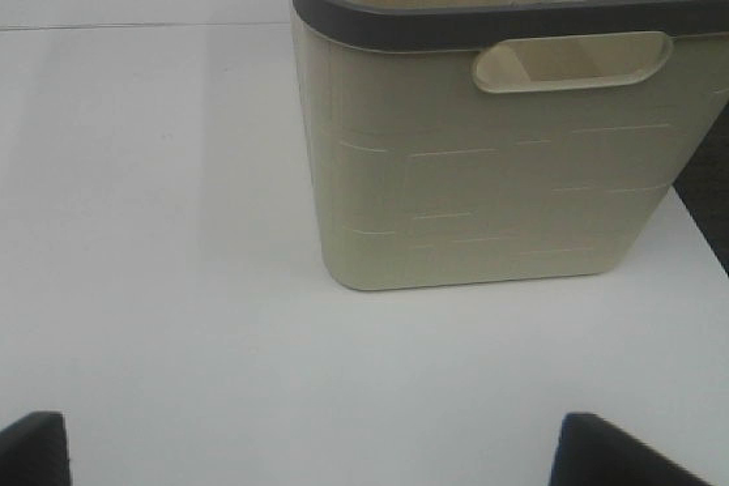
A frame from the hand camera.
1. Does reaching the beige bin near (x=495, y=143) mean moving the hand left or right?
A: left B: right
B
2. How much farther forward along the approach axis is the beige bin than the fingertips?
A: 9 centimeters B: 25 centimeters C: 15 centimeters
B
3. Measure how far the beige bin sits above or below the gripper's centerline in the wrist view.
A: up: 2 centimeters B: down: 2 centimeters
A
